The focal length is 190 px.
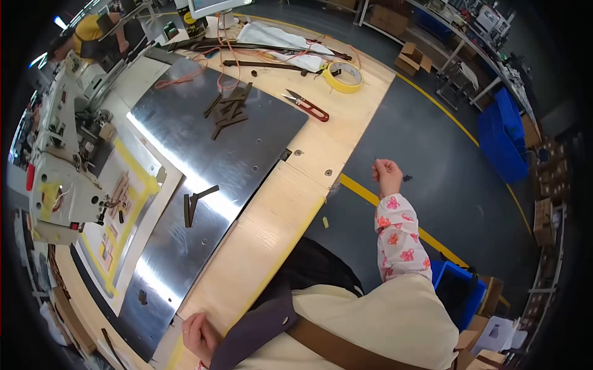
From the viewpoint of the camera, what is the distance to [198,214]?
0.302 meters

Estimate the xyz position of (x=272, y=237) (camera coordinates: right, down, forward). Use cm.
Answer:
(-4.2, 9.4, 31.0)

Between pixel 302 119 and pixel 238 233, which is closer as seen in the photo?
pixel 238 233

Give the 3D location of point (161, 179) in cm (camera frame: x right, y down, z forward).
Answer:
(-27.1, -0.5, 31.0)

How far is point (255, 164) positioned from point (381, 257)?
0.324m

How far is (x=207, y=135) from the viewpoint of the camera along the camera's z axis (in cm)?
34.0

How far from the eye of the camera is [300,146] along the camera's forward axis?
0.356m

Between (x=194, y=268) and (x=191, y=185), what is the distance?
0.154 meters

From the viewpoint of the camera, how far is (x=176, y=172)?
31.4 cm

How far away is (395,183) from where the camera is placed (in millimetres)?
390

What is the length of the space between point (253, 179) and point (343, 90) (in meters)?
0.287

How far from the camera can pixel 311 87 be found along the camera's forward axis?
0.392 m

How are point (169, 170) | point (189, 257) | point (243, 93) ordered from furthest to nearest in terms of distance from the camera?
point (243, 93)
point (169, 170)
point (189, 257)

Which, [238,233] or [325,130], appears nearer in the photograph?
[238,233]

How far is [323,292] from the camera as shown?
12.41 inches

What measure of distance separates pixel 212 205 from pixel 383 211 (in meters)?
0.337

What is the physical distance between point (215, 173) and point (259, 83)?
8.98 inches

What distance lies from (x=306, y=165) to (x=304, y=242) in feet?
0.862

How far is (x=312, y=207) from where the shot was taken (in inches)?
12.84

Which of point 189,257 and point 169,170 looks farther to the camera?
point 169,170

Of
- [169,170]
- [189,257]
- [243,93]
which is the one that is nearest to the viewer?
[189,257]

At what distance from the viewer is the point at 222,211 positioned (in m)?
0.307

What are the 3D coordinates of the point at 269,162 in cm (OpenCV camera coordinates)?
(-4.8, -3.4, 33.8)
